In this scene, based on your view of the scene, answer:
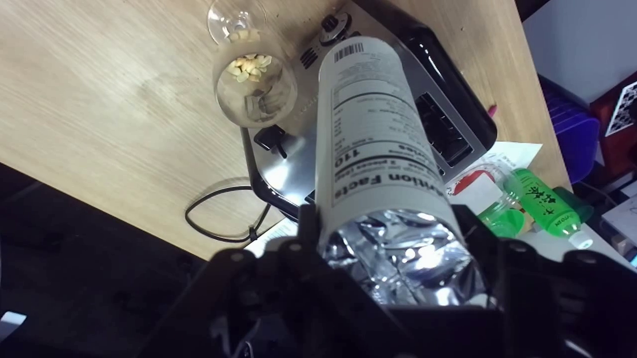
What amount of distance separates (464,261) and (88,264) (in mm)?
1884

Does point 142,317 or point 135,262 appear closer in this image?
point 135,262

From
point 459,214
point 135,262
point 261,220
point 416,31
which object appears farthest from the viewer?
point 135,262

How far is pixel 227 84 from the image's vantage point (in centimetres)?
34.4

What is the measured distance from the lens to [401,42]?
396 millimetres

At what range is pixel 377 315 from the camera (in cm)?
8.2

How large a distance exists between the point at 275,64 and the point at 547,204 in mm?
691

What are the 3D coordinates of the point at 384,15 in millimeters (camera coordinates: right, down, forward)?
(80, -200, 447)

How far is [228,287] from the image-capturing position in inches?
3.95

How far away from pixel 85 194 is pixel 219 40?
0.34 meters

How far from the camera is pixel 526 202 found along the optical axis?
2.659 feet

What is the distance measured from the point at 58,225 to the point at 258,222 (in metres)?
1.18

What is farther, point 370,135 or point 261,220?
point 261,220

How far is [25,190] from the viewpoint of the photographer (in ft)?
4.09

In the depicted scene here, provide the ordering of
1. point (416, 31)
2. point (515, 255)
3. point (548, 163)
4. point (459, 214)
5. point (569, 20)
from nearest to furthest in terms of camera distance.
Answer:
point (515, 255) → point (459, 214) → point (416, 31) → point (548, 163) → point (569, 20)

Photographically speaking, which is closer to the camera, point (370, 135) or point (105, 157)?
point (370, 135)

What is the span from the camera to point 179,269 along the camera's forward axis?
1.80m

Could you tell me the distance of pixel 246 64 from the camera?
357 millimetres

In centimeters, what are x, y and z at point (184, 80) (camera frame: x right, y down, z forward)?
(-18.9, -13.9, 51.8)

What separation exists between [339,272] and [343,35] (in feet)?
1.41

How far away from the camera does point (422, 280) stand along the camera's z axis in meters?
0.14

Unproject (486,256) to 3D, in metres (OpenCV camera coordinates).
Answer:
(0.060, 0.028, 0.131)

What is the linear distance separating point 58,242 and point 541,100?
5.780 feet
